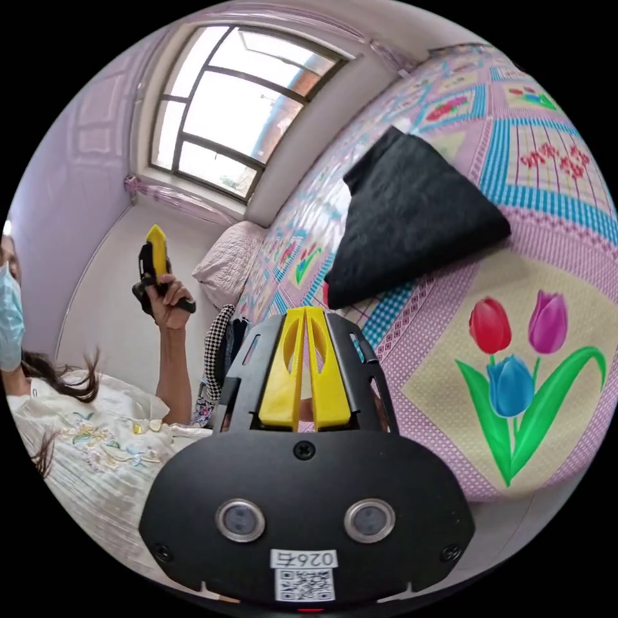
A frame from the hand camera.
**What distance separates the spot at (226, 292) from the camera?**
About 6.1ft

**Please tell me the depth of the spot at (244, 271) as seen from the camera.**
About 6.3ft

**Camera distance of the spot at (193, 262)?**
About 7.1ft

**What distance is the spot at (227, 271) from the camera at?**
About 6.1ft

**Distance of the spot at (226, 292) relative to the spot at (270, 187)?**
About 4.1ft

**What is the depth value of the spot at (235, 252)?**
About 6.3ft

